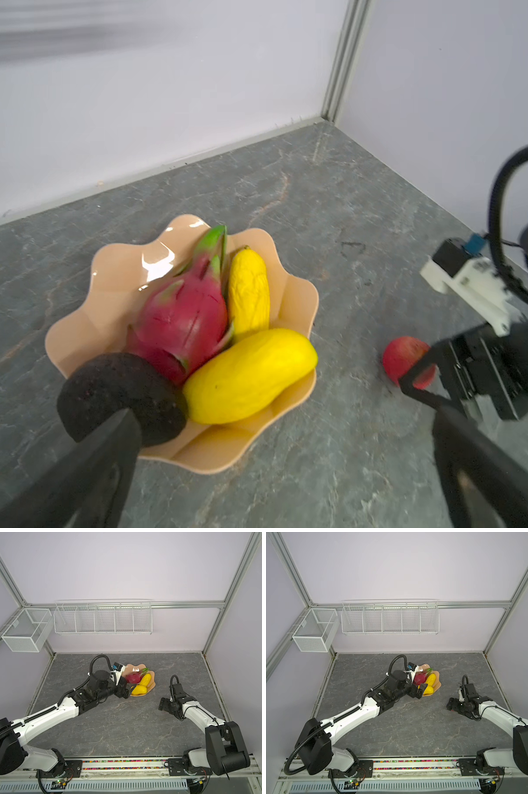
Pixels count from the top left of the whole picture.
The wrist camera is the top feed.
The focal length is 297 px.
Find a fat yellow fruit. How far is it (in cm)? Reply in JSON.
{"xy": [248, 375], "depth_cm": 24.9}
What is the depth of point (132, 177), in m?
0.49
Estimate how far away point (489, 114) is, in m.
0.51
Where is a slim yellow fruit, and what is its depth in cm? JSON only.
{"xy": [249, 293], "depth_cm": 31.5}
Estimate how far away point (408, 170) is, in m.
0.66
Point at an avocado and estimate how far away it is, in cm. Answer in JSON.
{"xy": [116, 393], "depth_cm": 20.7}
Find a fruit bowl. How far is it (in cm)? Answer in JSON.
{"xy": [296, 301], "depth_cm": 33.8}
